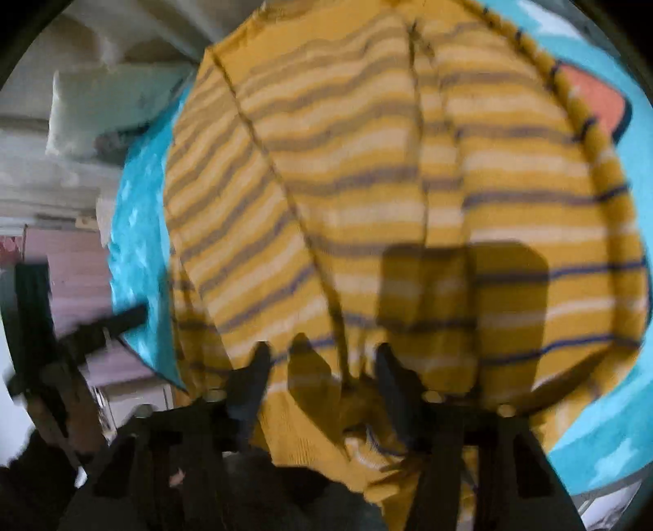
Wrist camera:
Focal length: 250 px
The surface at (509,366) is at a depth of 8.3cm.
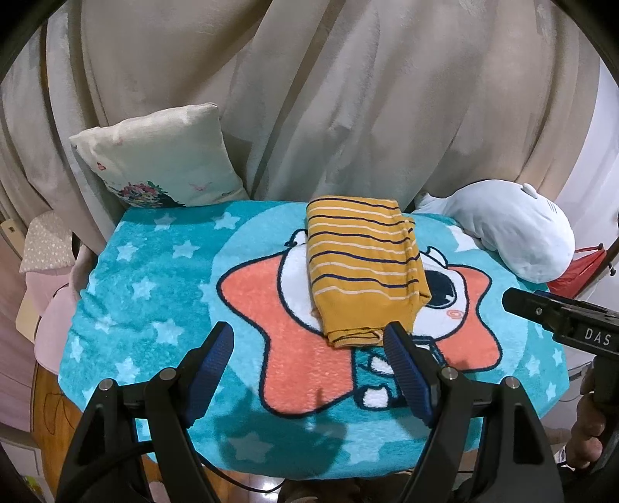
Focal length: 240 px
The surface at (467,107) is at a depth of 31.9cm.
